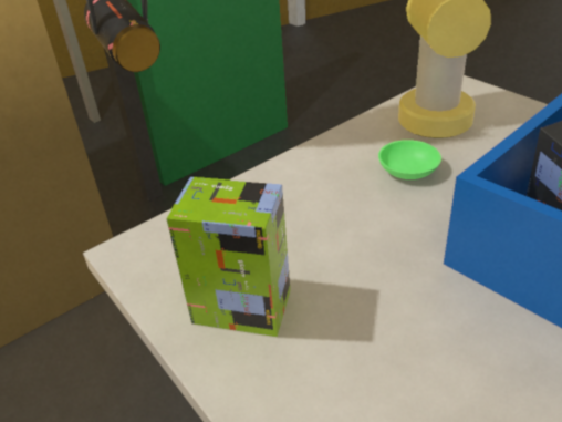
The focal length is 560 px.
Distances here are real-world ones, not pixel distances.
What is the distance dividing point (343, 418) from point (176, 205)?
240mm

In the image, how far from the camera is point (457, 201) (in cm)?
57.8

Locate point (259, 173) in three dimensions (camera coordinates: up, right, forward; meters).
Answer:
(0.054, -0.031, 0.801)

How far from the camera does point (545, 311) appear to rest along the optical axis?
566mm

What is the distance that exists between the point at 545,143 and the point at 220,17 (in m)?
1.83

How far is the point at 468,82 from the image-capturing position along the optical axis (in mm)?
973

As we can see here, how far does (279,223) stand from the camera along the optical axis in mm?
532

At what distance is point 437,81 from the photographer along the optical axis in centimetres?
80.6

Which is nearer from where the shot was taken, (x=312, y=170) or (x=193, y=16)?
(x=312, y=170)

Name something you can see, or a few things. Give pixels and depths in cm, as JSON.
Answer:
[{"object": "jar", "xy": [123, 31], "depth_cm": 67.5}, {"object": "box", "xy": [232, 254], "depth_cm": 51.0}, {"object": "bowl", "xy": [409, 158], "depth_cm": 79.6}]

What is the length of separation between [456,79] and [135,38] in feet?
1.48

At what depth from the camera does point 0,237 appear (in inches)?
62.46

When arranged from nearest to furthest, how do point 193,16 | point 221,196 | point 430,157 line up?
point 221,196 → point 430,157 → point 193,16

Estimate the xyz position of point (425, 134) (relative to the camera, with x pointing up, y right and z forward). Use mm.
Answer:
(114, 214, 839)

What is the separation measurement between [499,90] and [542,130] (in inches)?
15.81

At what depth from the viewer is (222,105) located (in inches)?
94.48

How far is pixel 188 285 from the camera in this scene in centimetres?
55.2
